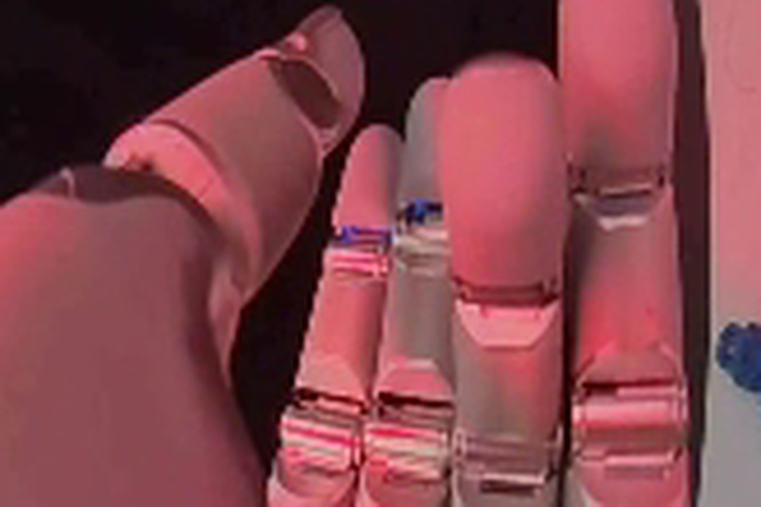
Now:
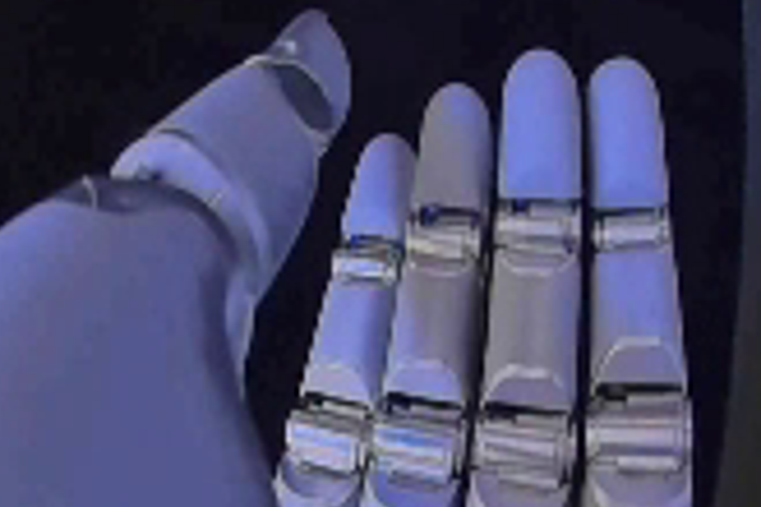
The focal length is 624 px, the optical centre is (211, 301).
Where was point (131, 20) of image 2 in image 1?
[78, 111]
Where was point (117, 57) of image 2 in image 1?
[62, 146]
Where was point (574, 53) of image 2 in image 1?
hidden
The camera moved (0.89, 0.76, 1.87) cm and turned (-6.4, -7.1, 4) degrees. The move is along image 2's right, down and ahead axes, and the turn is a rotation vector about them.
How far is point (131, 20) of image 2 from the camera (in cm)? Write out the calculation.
In image 1: (78, 111)
Lens distortion: too large to triangulate
Depth: about 69.0 cm
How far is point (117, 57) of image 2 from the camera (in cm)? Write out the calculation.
In image 1: (62, 146)
Lens distortion: too large to triangulate
Depth: about 68.5 cm
